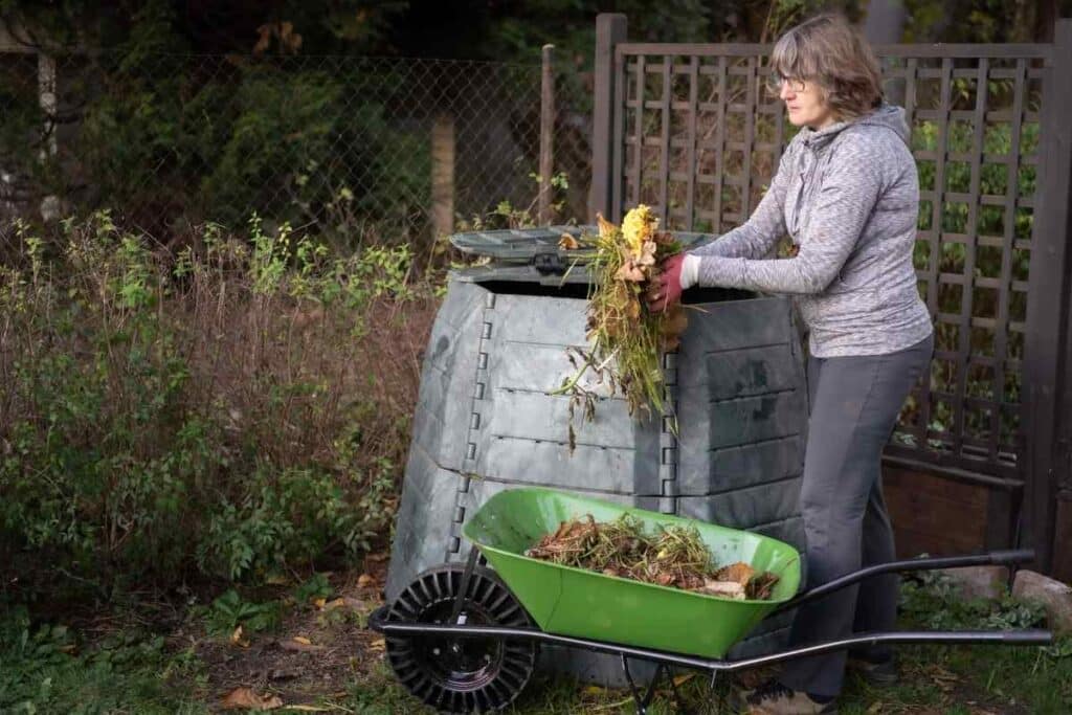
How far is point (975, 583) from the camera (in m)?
5.160
